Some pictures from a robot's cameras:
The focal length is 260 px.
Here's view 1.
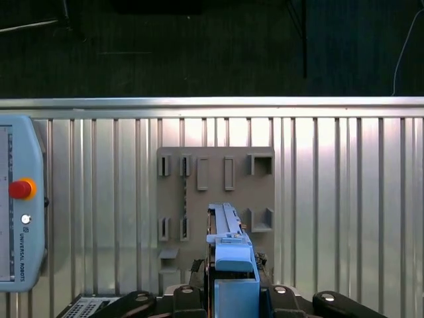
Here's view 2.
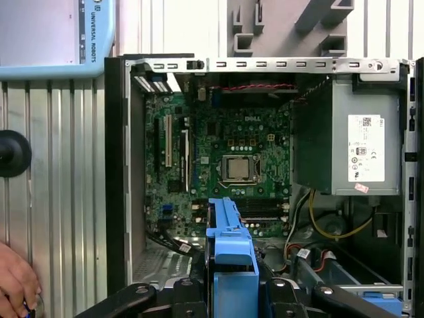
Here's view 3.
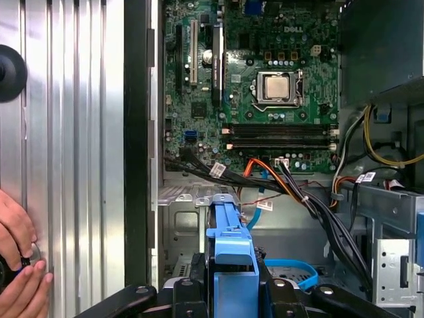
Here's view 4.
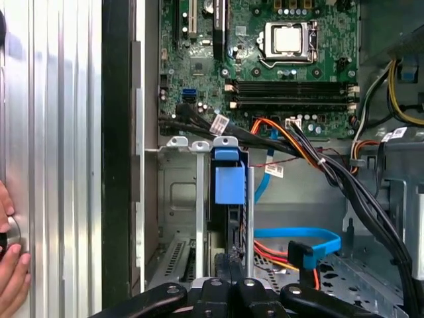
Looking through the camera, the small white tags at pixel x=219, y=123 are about 25 centimeters away.
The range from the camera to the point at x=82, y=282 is 35 centimeters.
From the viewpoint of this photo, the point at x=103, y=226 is 17 centimeters away.
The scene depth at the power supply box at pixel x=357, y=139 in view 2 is 30 centimeters.
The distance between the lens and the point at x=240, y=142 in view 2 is 44 centimeters.
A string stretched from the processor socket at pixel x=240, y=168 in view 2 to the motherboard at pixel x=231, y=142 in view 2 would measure 5 centimeters.
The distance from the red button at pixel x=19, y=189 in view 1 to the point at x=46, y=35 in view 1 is 120 centimeters.
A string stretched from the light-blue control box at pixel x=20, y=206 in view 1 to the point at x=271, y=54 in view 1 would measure 120 centimeters.
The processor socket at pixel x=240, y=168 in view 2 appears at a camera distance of 44 centimeters.
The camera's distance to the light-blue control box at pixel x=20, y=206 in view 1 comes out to 42 centimeters.
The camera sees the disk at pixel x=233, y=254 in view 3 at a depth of 12 centimeters.
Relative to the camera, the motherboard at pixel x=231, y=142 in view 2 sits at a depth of 44 centimeters.
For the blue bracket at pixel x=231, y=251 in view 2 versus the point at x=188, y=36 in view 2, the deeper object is the point at x=188, y=36 in view 2.
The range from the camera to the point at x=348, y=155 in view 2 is 30 centimeters.
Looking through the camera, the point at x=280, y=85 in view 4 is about 32 centimeters away.
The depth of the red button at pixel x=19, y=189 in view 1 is 41 centimeters.
